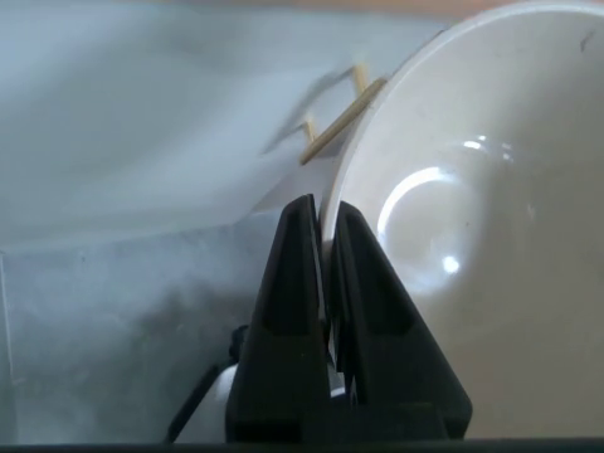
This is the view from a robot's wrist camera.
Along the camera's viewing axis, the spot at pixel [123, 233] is 64.1 cm out.
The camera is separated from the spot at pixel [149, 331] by 80.8 cm.
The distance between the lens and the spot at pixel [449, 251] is 17.4 cm.
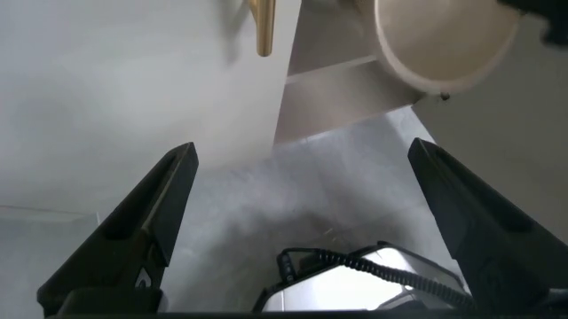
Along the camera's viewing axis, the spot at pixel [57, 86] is 18.7 cm out.
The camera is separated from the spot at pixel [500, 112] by 50.8 cm.
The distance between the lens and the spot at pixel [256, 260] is 69.2 cm.
